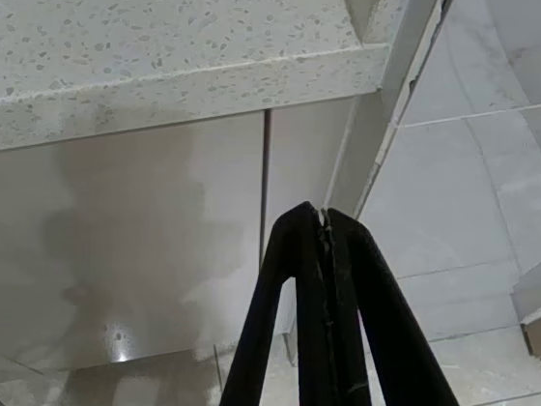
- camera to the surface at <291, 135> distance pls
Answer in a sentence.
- Along the camera's viewing axis, the surface at <291, 135> is 0.390 m out.
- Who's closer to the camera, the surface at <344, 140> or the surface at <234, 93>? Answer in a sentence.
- Of the surface at <344, 140> and the surface at <234, 93>, the lower depth value goes to the surface at <234, 93>.
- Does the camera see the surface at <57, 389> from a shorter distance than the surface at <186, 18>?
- no
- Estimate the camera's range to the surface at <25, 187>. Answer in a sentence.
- The camera is separated from the surface at <25, 187> by 0.389 m.
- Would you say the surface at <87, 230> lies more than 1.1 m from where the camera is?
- no
